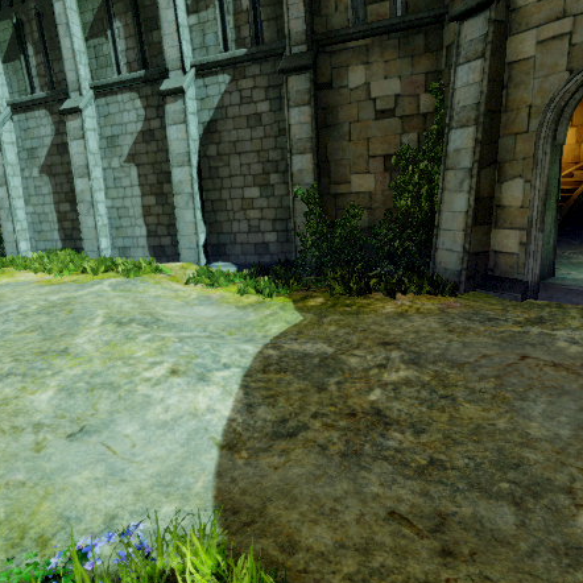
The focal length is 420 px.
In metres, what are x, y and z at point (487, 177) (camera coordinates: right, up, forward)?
(3.82, 2.23, 8.21)

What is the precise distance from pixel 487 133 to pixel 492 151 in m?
0.36

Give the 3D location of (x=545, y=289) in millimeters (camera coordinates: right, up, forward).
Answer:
(4706, 44, 7865)

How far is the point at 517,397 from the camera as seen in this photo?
449 centimetres

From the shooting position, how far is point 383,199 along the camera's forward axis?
10.6 meters

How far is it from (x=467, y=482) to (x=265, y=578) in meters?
1.92

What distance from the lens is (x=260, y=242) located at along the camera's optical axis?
11.9 m

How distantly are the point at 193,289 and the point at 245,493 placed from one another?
735cm

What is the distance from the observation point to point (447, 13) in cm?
925

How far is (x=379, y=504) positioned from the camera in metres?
3.13

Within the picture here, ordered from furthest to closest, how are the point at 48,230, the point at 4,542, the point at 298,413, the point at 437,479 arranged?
the point at 48,230 → the point at 298,413 → the point at 437,479 → the point at 4,542

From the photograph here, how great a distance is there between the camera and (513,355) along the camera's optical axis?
548cm

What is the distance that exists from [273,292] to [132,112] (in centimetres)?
778

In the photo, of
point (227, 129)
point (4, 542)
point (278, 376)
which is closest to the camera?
point (4, 542)

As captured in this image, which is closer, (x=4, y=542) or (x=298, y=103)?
(x=4, y=542)

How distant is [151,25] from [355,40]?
602 cm

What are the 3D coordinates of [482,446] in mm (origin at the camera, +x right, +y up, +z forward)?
(1678, -1360, 3762)

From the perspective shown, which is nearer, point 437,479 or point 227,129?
point 437,479

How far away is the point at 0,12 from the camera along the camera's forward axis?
13.5 meters

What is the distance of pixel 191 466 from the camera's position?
3.64 m

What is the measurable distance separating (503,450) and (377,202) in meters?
7.86

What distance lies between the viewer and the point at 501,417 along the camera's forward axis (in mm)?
4161
